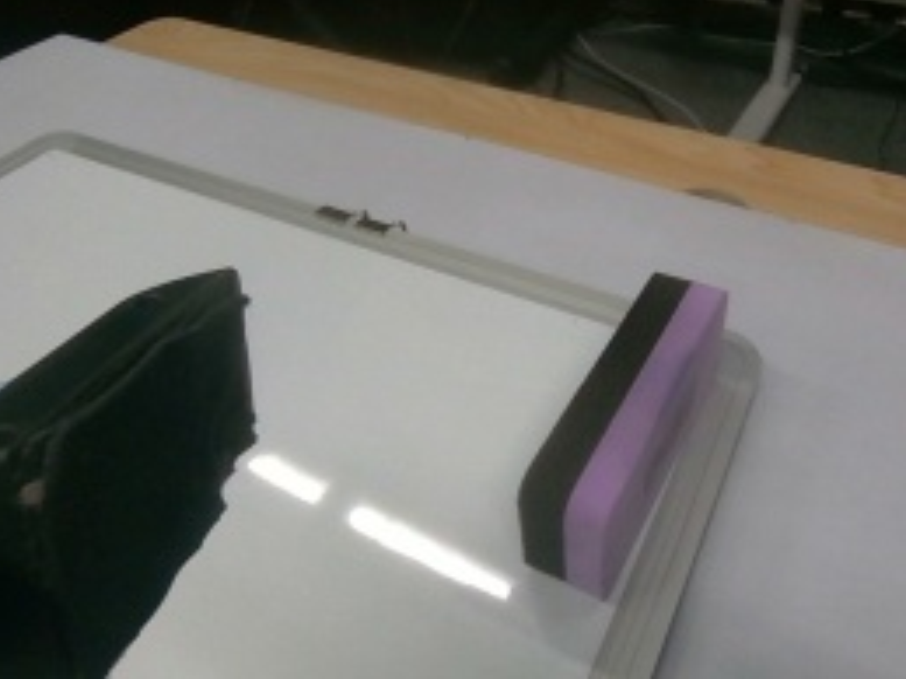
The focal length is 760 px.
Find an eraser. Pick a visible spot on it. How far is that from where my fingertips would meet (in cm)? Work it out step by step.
Where the fingertips would meet: pixel (594, 303), depth: about 11.2 cm
Eraser: pixel (599, 467), depth: about 22.0 cm
Forward = object depth - fingertip depth = 22.0 - 11.2 = 10.8 cm
Right of the fingertips: about 1.0 cm
Down from the fingertips: about 5.4 cm
Distance = sqrt(forward^2 + right^2 + down^2) = sqrt(10.8^2 + 1.0^2 + 5.4^2) = 12.1 cm
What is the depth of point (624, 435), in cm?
22.8
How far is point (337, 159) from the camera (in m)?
0.461
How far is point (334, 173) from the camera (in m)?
0.448
